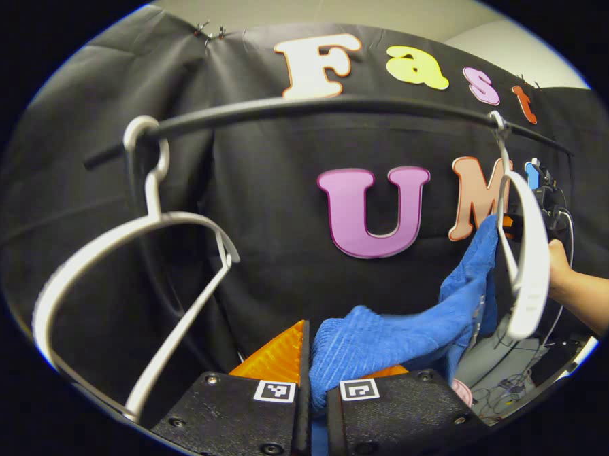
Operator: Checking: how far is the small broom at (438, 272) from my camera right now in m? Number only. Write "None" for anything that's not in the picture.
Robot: None
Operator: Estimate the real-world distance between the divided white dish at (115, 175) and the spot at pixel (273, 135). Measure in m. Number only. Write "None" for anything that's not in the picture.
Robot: None
